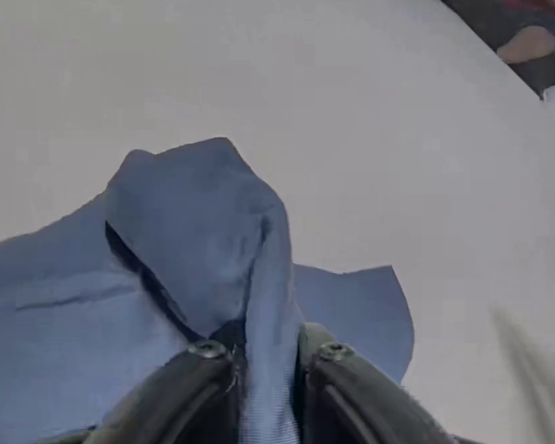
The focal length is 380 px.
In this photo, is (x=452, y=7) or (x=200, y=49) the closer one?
(x=200, y=49)

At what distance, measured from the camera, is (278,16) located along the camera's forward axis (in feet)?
1.310

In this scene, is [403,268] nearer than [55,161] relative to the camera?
No

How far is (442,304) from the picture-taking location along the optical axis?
23.9cm

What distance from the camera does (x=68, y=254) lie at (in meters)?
0.167

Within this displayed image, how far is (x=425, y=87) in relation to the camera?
0.411 m

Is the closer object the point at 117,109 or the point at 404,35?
the point at 117,109

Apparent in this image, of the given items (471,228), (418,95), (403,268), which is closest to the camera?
(403,268)

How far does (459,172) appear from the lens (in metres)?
0.331

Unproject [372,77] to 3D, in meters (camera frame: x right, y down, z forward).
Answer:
(0.103, -0.155, 0.382)

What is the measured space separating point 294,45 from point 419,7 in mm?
425

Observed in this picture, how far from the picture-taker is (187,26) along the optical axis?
1.095 feet

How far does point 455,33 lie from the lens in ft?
1.960

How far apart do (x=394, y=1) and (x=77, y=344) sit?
27.10 inches

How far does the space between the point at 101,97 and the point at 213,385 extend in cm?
23.7

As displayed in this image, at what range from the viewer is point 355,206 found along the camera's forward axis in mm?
264

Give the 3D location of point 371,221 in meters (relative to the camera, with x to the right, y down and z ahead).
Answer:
(0.065, 0.000, 0.260)

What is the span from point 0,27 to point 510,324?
0.501 m

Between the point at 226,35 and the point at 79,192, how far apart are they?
0.229 m

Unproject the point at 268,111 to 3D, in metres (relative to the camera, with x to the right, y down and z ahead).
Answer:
(-0.007, -0.087, 0.293)

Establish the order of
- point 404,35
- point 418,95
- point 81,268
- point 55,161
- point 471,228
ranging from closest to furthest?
point 81,268 < point 55,161 < point 471,228 < point 418,95 < point 404,35

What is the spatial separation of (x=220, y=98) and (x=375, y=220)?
151 millimetres

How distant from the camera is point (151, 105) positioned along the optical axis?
26.0cm
